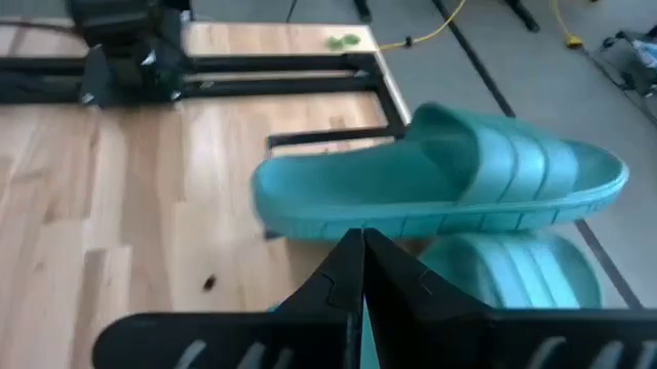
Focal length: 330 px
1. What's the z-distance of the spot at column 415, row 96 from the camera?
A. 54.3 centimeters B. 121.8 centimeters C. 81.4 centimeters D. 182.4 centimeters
D
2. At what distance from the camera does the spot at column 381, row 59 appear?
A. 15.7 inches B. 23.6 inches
B
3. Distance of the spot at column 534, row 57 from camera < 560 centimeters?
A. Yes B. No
A
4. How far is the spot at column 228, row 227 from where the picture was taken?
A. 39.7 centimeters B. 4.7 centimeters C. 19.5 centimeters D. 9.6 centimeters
A
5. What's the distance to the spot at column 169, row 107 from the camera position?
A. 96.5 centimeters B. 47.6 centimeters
B
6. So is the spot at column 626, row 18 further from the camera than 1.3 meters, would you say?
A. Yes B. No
A
